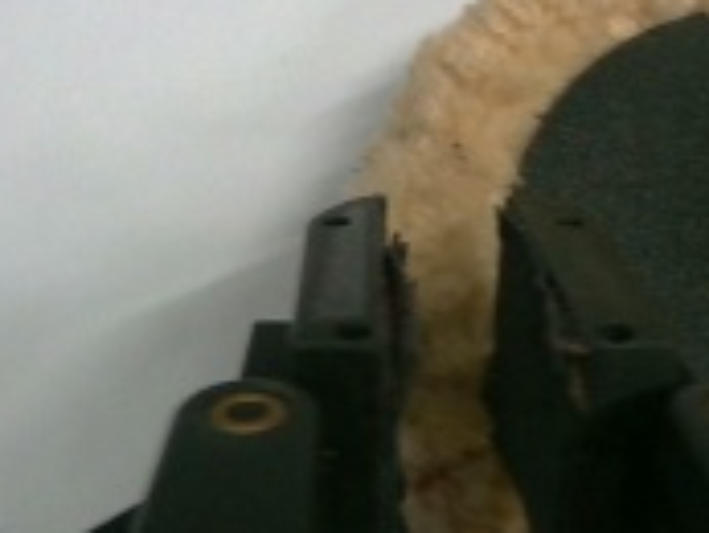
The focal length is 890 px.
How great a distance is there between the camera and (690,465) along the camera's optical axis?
0.220 ft

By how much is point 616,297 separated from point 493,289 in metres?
0.028

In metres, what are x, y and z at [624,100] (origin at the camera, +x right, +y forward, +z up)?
(0.040, 0.130, 0.024)

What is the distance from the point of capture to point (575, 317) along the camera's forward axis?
0.081m

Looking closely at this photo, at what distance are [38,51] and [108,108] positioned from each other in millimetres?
19

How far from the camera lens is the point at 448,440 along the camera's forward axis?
0.100 meters

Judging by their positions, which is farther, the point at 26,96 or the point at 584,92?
the point at 26,96

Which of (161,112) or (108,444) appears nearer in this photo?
(108,444)

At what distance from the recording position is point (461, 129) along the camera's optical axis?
12.2 centimetres

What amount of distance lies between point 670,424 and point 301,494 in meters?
0.030

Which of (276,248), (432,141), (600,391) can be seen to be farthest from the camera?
(276,248)

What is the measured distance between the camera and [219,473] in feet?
0.212

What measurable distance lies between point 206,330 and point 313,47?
57mm

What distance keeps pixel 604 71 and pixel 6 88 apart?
10.2 centimetres

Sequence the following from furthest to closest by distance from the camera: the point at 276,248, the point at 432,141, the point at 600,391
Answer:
the point at 276,248 > the point at 432,141 > the point at 600,391

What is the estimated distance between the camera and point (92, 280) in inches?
5.55

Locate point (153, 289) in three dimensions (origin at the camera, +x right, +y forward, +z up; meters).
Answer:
(-0.032, 0.140, -0.003)

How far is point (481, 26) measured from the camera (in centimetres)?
13.2

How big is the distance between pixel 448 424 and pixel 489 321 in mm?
14

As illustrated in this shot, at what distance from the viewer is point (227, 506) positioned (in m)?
0.061

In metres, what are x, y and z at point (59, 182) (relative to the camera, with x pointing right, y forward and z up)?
(-0.049, 0.149, 0.014)

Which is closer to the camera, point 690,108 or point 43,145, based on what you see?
point 690,108

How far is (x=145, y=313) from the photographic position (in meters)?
0.139
